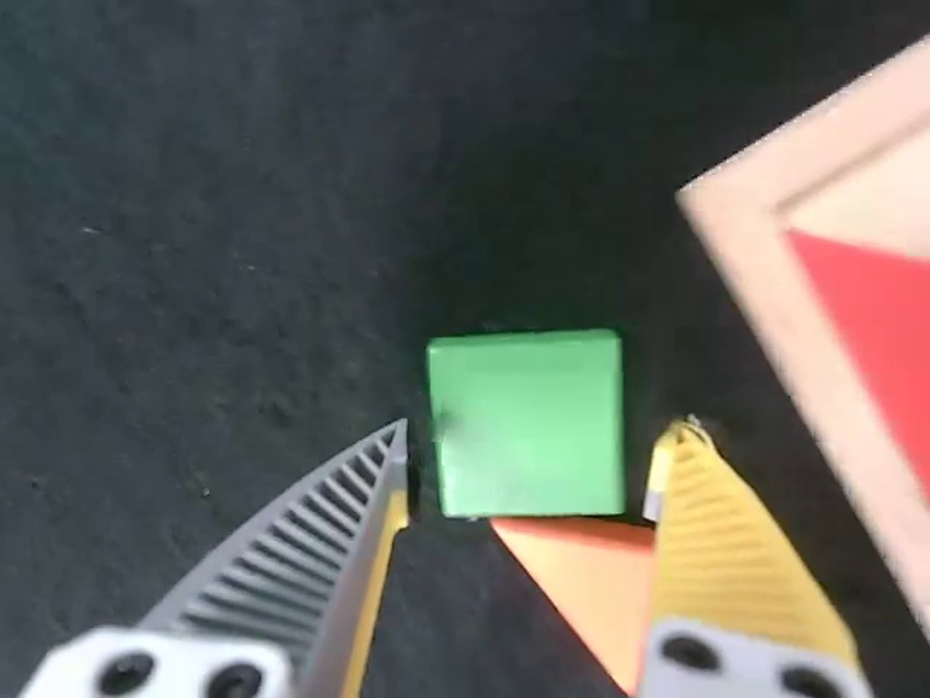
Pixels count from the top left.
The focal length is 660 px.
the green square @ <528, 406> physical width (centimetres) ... 3.4
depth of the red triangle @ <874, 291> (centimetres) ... 11.0
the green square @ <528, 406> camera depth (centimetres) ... 12.0
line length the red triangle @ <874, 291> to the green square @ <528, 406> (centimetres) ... 6.0
